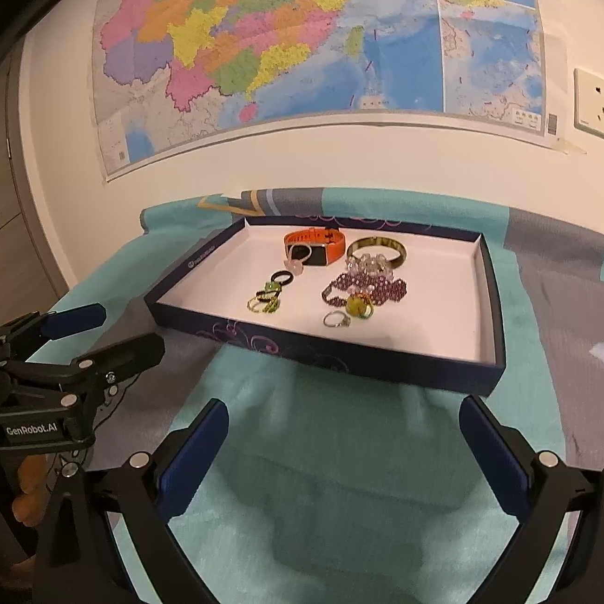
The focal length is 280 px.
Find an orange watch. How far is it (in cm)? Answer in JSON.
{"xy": [316, 246], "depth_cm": 27.5}
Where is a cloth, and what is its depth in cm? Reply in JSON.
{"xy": [341, 487], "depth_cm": 13.1}
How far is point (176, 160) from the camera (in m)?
0.411
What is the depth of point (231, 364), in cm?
20.0
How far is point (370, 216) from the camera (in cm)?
36.7
